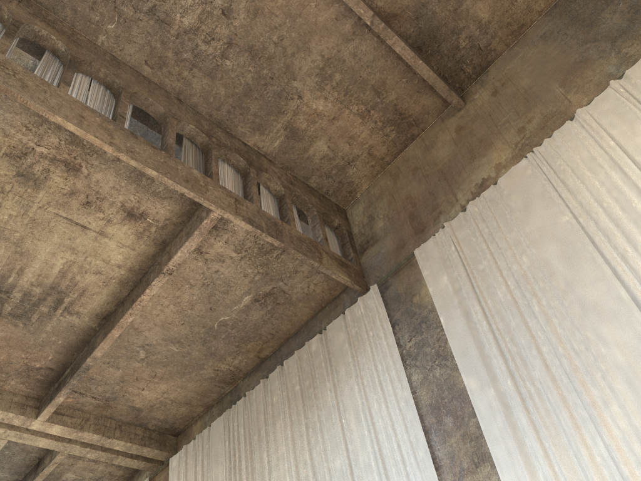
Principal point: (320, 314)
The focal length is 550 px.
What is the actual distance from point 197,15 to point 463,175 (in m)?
5.45

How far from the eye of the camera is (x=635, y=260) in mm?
6967

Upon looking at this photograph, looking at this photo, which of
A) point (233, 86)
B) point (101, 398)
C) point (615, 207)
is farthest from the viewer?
point (101, 398)

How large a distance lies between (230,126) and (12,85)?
4408mm

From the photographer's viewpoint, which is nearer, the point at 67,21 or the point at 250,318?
the point at 67,21

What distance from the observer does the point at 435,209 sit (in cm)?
1047

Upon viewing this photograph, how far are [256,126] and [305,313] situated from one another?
4008 mm

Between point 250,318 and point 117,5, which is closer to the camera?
point 117,5

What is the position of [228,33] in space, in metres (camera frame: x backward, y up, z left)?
(-9.68, 4.95, 1.62)

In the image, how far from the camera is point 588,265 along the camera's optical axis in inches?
293

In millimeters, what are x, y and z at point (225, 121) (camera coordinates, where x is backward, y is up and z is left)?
(-10869, 3813, 1886)

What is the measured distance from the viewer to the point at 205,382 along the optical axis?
13378 millimetres

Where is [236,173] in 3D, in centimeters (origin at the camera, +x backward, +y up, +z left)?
(-1096, 282, 166)

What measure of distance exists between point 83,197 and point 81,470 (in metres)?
9.37

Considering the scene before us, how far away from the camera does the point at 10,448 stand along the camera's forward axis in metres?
14.2

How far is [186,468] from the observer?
13.6 meters

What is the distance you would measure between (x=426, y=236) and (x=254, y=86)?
14.2 ft

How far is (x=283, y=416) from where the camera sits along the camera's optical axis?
37.2ft

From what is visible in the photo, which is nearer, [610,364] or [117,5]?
[610,364]

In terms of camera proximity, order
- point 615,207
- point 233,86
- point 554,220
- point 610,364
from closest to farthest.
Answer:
point 610,364 → point 615,207 → point 554,220 → point 233,86

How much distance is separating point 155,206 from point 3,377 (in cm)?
594

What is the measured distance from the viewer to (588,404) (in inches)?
263

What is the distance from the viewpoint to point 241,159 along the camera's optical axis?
1073 centimetres
